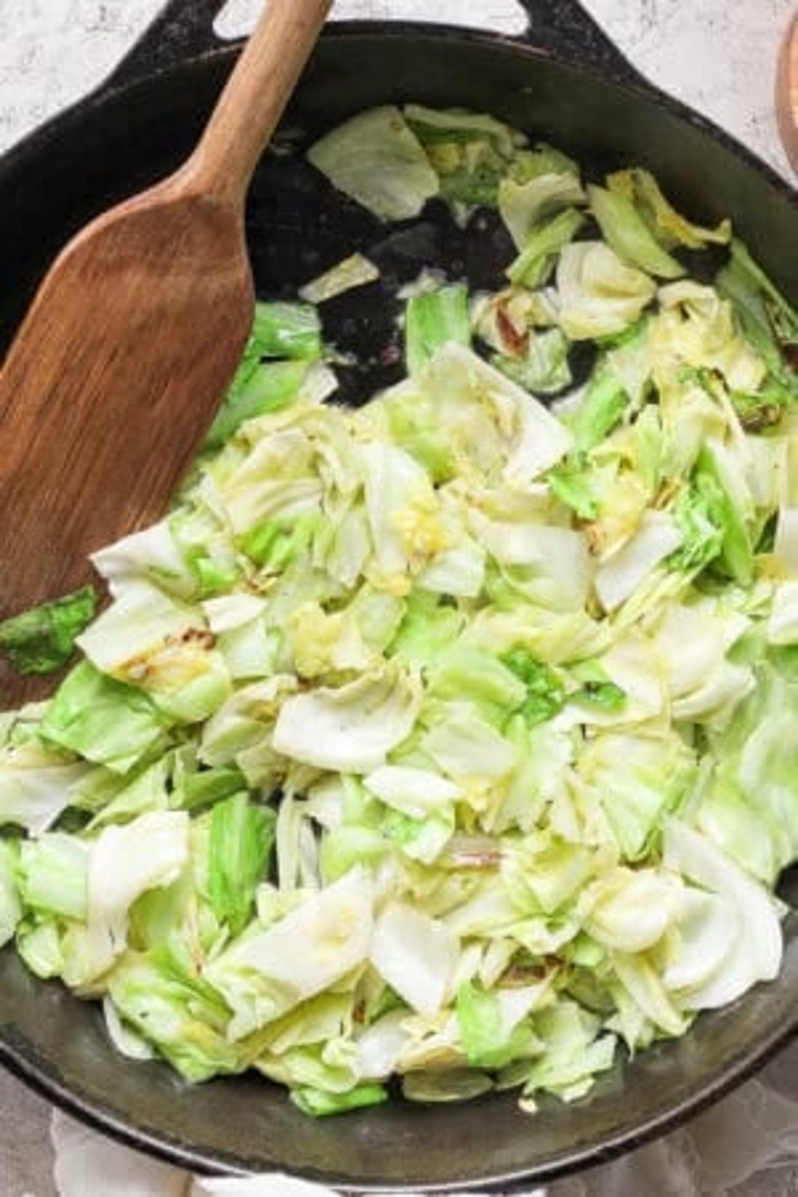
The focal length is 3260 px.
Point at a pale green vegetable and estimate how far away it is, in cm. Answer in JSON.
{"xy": [296, 953], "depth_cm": 108.4}
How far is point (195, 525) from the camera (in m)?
1.137
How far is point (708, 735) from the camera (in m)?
1.138
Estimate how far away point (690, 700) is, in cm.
112.1
